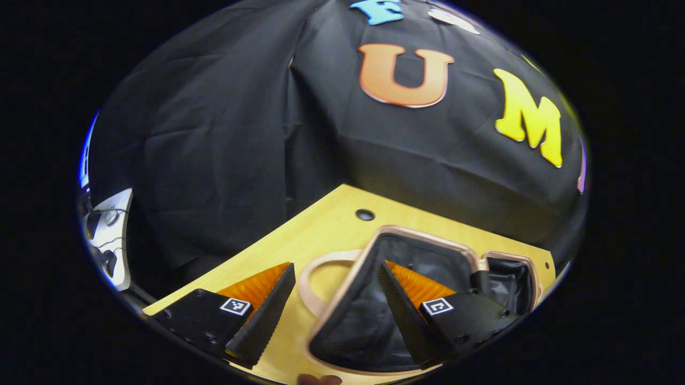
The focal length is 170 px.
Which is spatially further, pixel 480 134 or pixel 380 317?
pixel 480 134

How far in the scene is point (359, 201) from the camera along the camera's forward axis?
46.1 cm

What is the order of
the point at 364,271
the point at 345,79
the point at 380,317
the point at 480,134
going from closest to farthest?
the point at 380,317
the point at 364,271
the point at 480,134
the point at 345,79

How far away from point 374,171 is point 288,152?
286 millimetres

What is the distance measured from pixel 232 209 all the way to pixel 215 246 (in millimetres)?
191

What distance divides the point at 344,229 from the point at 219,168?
1.354 feet

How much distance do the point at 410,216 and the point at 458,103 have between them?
39.5cm

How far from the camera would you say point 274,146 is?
488mm

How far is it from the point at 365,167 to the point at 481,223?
44.6 centimetres

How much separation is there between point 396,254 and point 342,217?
17.0 cm

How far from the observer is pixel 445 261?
9.07 inches

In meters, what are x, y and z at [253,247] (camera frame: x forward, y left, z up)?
(0.252, 0.151, -0.104)

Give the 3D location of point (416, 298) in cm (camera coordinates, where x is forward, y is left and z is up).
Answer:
(7.8, -4.5, -7.2)

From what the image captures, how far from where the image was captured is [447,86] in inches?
12.22

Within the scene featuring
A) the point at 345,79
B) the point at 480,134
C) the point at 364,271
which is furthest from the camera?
the point at 345,79

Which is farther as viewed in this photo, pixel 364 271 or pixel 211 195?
pixel 211 195

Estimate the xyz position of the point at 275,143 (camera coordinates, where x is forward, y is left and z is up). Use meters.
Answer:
(0.485, 0.207, 0.183)

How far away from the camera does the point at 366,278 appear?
0.615 ft

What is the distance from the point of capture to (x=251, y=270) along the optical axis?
208 mm

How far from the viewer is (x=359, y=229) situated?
352 mm

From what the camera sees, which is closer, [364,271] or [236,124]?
[364,271]

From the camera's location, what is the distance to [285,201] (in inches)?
22.69

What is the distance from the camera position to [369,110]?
43.5 centimetres
